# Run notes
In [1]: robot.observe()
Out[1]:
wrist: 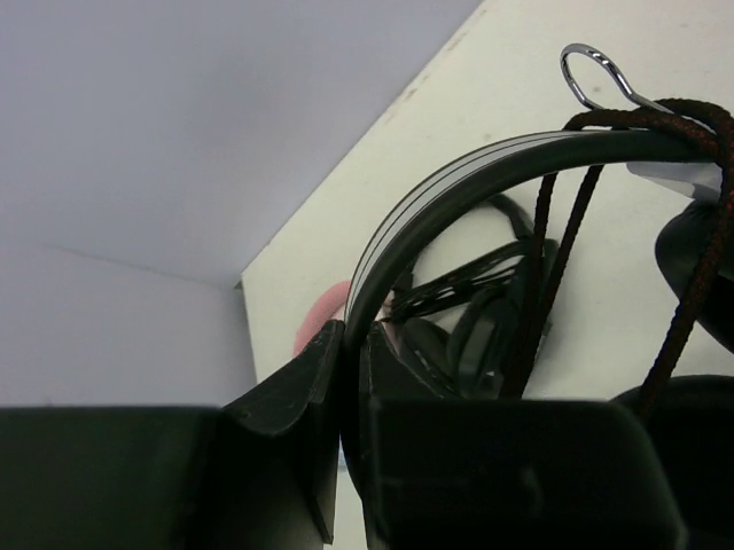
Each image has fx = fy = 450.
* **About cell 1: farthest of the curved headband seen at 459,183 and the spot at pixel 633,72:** the spot at pixel 633,72
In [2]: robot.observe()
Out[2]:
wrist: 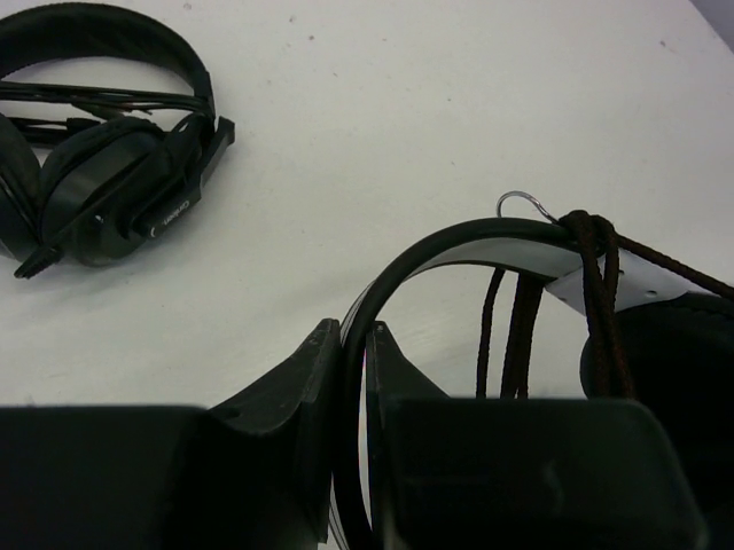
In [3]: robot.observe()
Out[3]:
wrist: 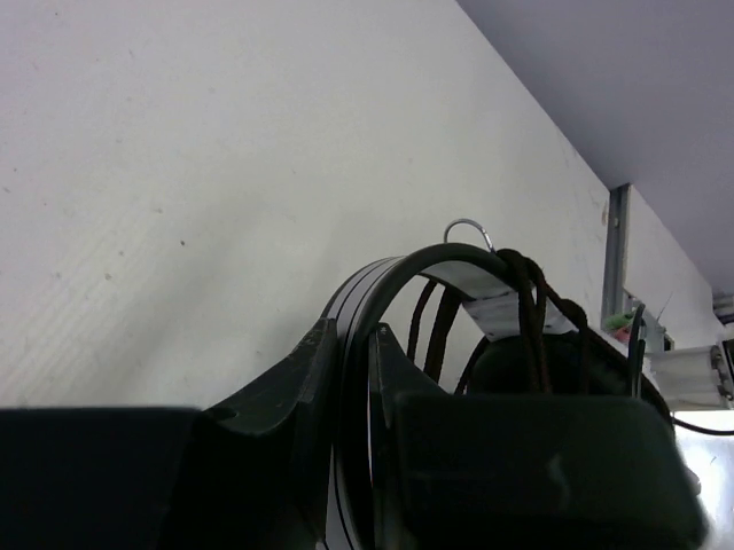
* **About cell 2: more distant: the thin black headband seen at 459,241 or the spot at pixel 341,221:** the spot at pixel 341,221
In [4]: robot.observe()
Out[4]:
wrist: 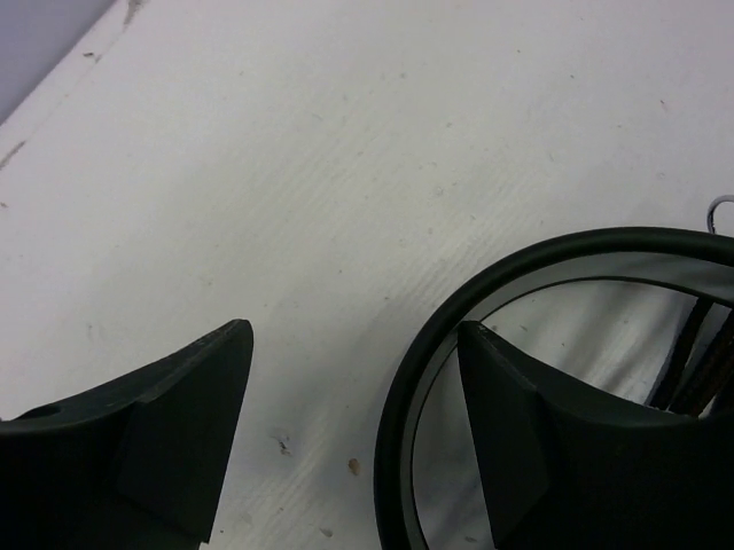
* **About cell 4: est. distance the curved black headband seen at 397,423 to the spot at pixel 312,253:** 6.8 centimeters
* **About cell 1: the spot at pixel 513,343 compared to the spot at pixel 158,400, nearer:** the spot at pixel 513,343
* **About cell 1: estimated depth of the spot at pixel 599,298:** 34.4 centimeters
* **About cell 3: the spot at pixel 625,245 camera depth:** 57.9 centimeters
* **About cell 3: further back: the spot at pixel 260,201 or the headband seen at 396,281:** the spot at pixel 260,201
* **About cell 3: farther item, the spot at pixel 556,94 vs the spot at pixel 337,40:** the spot at pixel 556,94
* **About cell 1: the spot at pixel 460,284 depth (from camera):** 41.0 centimeters
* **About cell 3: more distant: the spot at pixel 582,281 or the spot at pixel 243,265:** the spot at pixel 582,281
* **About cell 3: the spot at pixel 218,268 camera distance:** 24.7 centimeters
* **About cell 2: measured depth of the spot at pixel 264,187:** 32.8 centimeters
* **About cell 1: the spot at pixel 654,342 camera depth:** 31.1 centimeters
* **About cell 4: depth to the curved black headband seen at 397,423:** 13.5 centimeters
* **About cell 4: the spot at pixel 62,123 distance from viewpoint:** 18.2 centimeters
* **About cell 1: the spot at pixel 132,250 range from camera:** 67.5 centimeters
